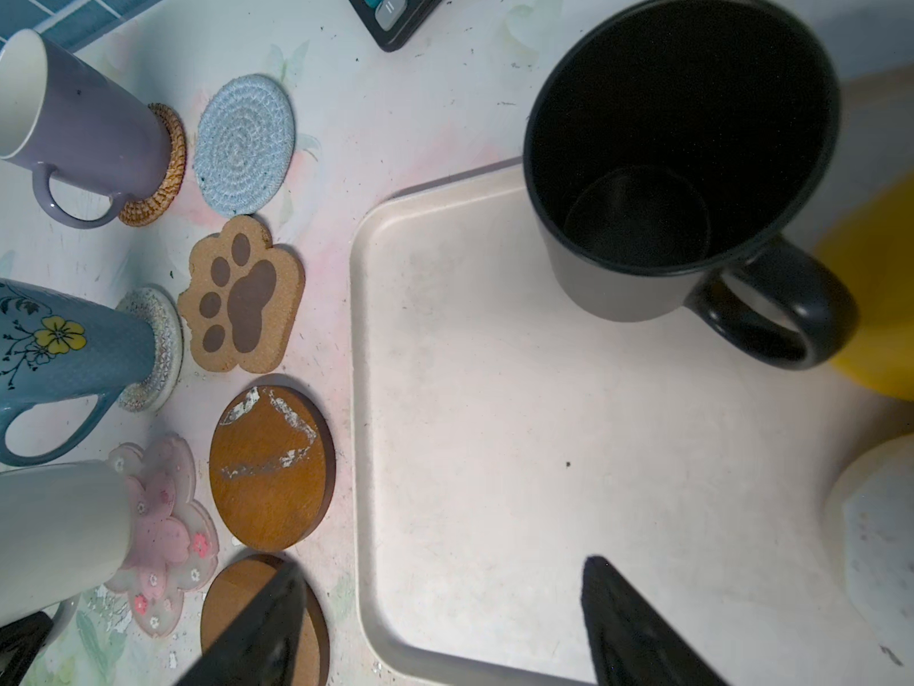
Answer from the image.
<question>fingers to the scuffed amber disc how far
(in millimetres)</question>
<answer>219</answer>
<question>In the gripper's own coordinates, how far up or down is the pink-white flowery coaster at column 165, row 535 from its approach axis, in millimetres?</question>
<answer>184 down</answer>
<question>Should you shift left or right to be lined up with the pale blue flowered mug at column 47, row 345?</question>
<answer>left</answer>
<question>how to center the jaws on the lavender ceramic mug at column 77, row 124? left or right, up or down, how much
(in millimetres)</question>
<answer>260 to the left / 103 up</answer>
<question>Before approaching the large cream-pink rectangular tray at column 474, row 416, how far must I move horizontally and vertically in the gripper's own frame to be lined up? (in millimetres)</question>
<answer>24 to the right / 45 down</answer>
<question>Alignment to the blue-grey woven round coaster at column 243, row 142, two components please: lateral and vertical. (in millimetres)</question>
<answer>155 to the left / 93 up</answer>
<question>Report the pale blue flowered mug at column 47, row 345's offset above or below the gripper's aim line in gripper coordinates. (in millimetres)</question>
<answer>22 down</answer>
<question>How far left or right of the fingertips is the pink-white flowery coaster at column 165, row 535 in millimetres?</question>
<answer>228 to the left</answer>
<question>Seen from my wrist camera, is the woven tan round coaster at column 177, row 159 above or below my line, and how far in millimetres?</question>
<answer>81 up</answer>
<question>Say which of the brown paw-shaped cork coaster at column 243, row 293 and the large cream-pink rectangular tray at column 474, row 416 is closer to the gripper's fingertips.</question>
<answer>large cream-pink rectangular tray</answer>
